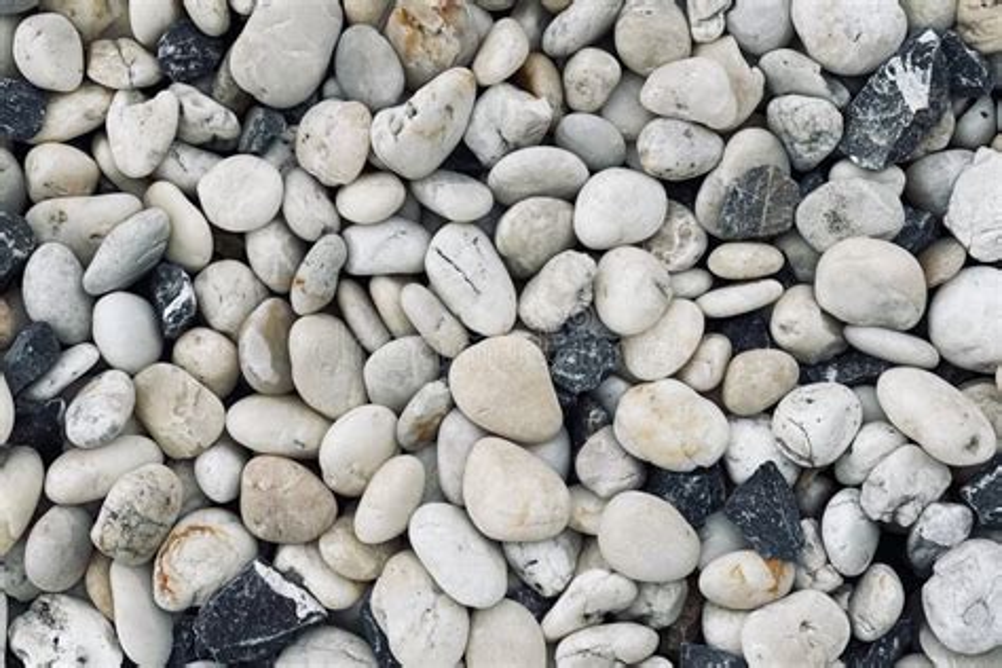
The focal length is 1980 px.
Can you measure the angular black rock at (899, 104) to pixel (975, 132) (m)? 0.035
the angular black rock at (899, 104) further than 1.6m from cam No
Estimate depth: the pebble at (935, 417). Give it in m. 0.618
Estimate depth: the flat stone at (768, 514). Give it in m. 0.622
